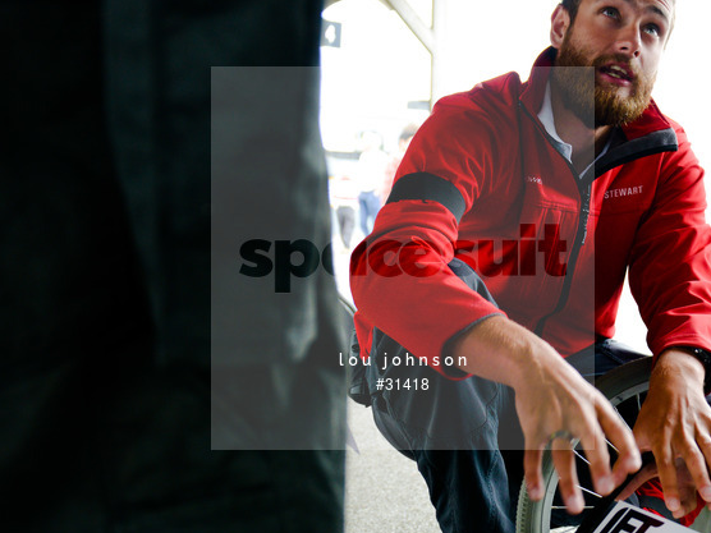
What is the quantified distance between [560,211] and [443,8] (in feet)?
12.8

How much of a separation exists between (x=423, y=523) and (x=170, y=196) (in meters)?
1.82

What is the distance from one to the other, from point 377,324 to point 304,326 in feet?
2.90

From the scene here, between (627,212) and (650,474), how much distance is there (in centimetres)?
60

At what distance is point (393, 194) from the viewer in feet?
4.70

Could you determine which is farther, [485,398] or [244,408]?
[485,398]

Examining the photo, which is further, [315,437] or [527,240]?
[527,240]

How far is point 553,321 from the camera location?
1583mm

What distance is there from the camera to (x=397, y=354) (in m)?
1.36

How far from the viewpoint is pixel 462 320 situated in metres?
1.15

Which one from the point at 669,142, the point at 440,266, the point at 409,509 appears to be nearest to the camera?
the point at 440,266

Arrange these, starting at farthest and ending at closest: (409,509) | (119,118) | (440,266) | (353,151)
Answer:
(353,151)
(409,509)
(440,266)
(119,118)

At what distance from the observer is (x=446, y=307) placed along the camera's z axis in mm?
1172

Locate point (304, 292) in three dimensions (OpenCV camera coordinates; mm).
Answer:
(-30, 15, 460)

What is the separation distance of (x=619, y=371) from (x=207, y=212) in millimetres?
1076

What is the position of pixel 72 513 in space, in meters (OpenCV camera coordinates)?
(-0.15, 0.13, 0.43)

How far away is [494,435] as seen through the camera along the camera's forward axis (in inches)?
53.0

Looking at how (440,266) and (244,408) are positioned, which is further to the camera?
(440,266)

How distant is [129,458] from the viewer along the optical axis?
43 centimetres

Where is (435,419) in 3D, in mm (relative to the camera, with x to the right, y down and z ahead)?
(140, 267, 1324)

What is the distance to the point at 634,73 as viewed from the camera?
1548 mm

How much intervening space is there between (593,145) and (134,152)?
1.34m

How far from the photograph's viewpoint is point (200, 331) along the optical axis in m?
0.44
